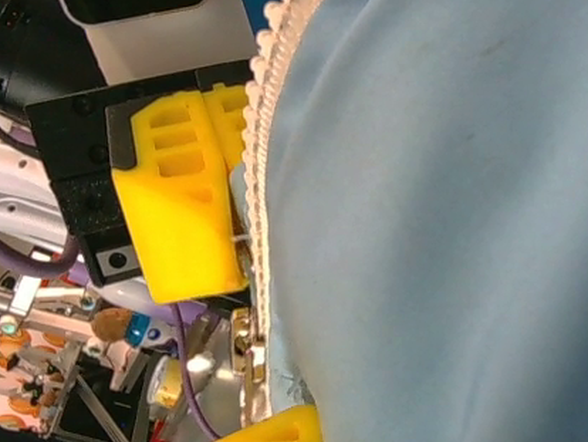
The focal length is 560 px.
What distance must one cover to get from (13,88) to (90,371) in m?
3.66

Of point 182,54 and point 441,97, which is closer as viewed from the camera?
point 441,97

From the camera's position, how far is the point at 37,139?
174 millimetres

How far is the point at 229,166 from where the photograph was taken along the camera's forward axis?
0.13 m

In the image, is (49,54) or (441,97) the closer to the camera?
(441,97)

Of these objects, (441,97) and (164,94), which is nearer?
(441,97)

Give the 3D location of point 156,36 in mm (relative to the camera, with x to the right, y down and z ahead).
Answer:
(-43, -58, 179)

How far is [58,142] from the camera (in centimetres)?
17.6

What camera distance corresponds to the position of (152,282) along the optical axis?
13.4 centimetres

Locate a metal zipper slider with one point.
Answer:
(243, 348)

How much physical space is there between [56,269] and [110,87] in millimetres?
84

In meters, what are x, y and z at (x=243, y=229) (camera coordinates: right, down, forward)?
(-0.011, 0.002, 0.120)

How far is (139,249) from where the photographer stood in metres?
0.13

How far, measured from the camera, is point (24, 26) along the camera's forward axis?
0.769ft

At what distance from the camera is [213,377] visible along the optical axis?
82.8cm

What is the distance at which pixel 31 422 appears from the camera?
356.2 centimetres

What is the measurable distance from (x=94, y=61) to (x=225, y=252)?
16.0 cm
